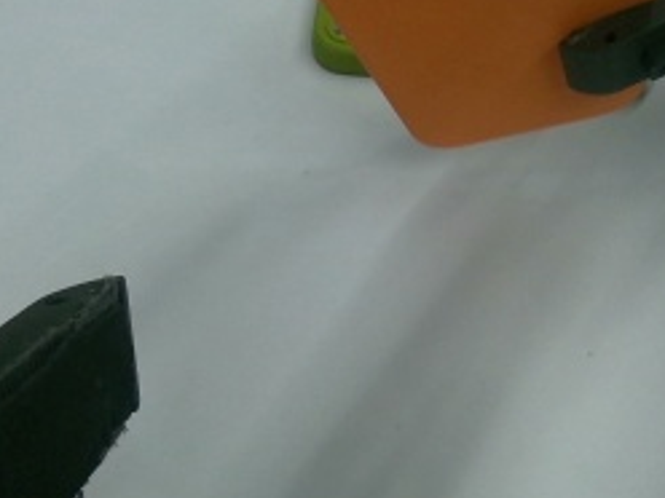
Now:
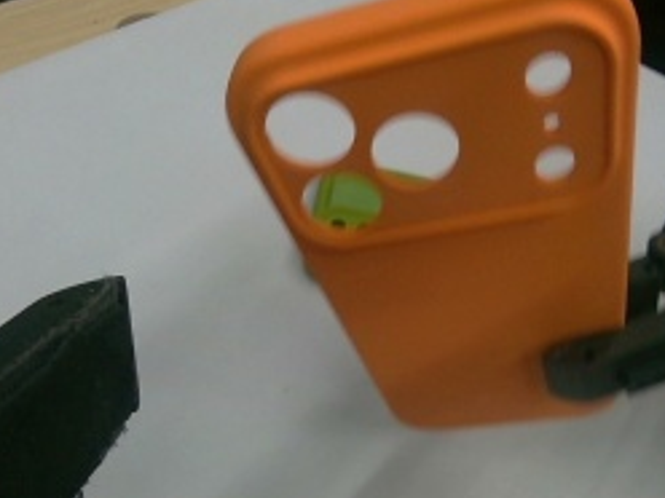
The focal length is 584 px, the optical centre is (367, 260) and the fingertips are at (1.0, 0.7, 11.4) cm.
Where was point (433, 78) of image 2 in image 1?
out of view
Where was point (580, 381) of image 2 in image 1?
[602, 71]
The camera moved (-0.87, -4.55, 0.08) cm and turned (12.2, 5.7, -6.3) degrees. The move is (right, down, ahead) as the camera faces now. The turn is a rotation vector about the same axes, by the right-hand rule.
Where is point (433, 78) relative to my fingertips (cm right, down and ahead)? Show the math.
Match in image 1: out of view, so can't triangulate
Depth by eye ≈ 9.9 cm
Right of the camera = (x - centre x) * depth / focal length = (433 - 367) * 9.9 / 584 = 1.1 cm
Down from the camera = (y - centre y) * depth / focal length = (78 - 260) * 9.9 / 584 = -3.1 cm
From the fingertips = (right, down, depth) - fingertips = (1.1, -3.1, 9.9) - (1.0, 0.7, 11.4) = (0.1, -3.8, -1.5) cm
Would closing now pinch that exact spot? no
